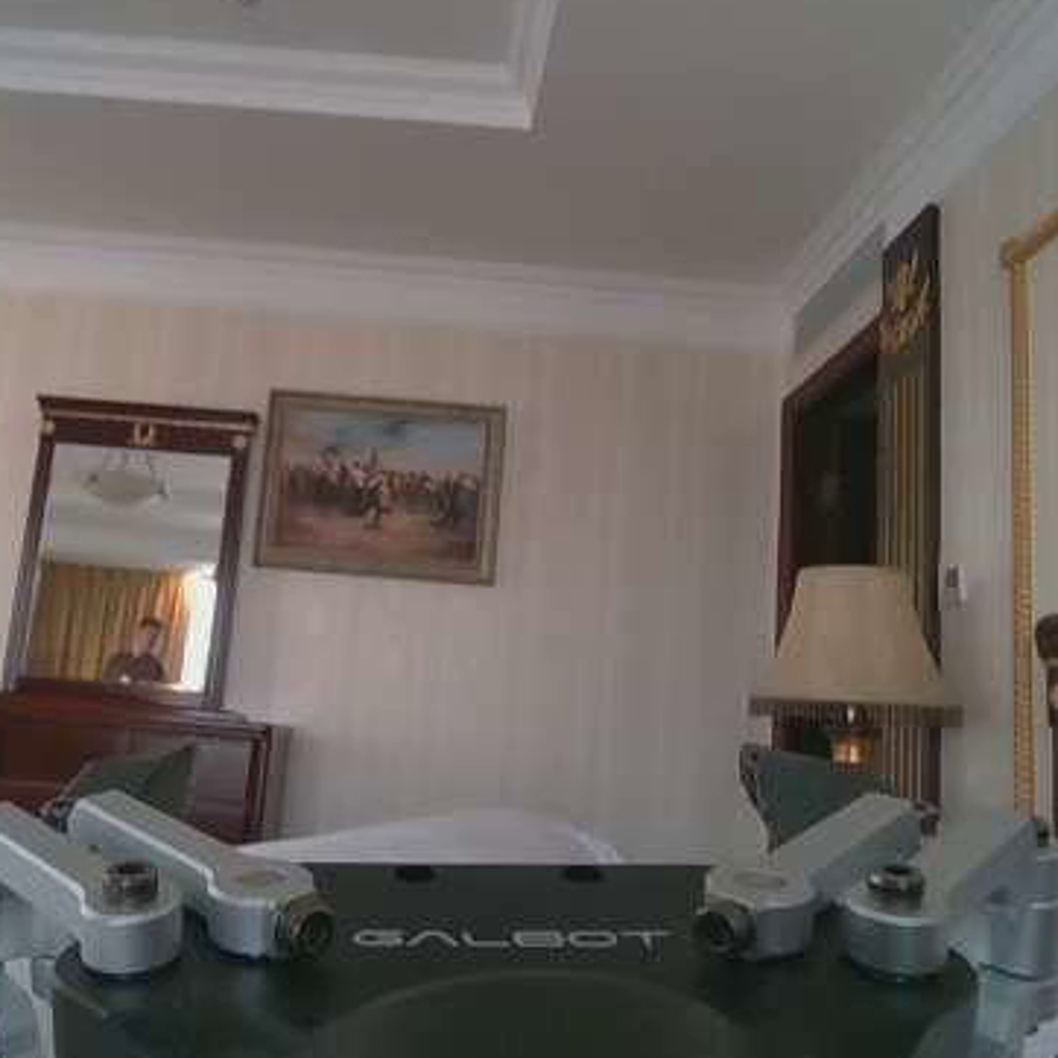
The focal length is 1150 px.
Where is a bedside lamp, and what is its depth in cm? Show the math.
Pixel: (854, 653)
Edges: (800, 571), (870, 751)
Span in pixels = sqrt((870 - 800)**2 + (751 - 571)**2) = 193 px
Physical span ~ 40.3 cm
Depth = focal length * physical span / span in pixels = 1150 * 40.3 / 193 = 240.1 cm
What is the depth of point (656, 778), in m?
3.644
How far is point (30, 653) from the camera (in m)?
3.668
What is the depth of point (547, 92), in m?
2.868
